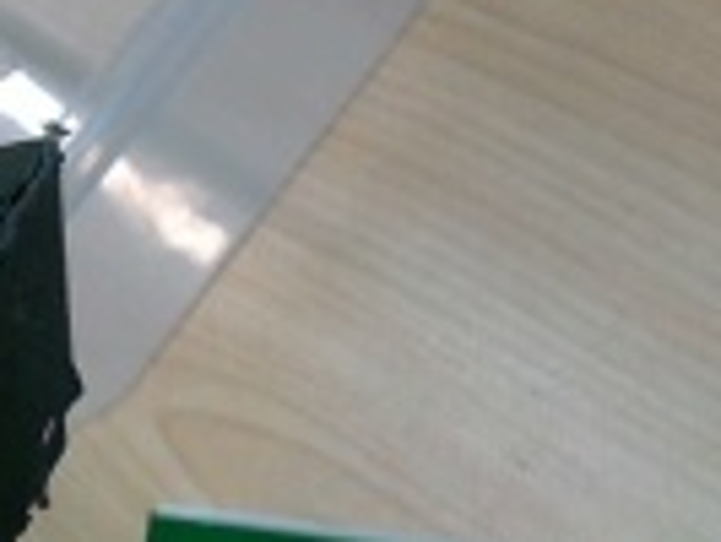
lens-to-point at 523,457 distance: 0.246 m.
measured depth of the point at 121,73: 0.164 m.
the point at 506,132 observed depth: 0.269 m.
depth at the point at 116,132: 0.169 m.
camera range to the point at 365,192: 0.266 m.
